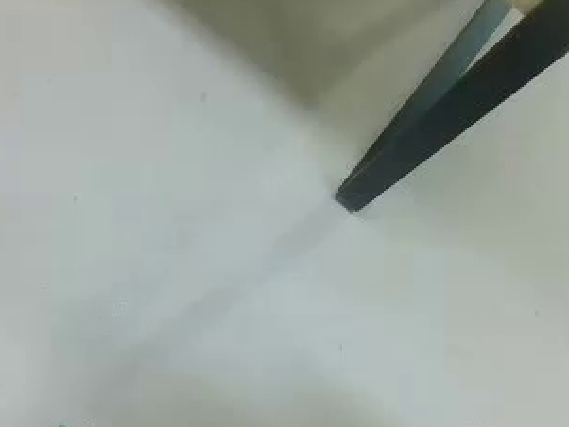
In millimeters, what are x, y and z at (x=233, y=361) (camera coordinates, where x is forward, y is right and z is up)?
(252, -19, -56)

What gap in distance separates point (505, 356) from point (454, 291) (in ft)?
0.12

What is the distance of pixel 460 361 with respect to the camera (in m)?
0.27

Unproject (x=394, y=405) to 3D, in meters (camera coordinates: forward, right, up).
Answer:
(0.261, 0.044, -0.075)

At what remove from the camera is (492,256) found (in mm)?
281

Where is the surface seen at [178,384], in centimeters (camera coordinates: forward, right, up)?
(24.7, -3.9, -6.4)

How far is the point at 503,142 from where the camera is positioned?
292mm

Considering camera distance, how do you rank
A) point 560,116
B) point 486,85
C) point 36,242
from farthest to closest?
point 560,116
point 36,242
point 486,85

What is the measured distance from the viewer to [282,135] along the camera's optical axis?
27.3 cm

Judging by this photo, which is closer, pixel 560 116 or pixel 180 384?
pixel 180 384

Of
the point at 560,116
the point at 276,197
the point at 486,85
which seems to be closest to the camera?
the point at 486,85

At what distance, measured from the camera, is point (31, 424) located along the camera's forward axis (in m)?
0.23

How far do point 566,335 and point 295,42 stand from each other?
172mm

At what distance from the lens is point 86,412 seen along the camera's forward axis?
238mm

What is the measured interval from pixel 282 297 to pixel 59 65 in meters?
0.13

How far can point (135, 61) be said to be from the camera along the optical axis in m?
0.27

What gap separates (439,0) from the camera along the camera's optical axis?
0.984 feet

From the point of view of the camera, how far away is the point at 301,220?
268 mm

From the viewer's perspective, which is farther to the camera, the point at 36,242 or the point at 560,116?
the point at 560,116

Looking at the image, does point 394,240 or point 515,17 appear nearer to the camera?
point 394,240

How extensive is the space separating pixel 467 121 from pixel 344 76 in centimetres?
12.2

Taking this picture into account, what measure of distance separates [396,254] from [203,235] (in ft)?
0.25
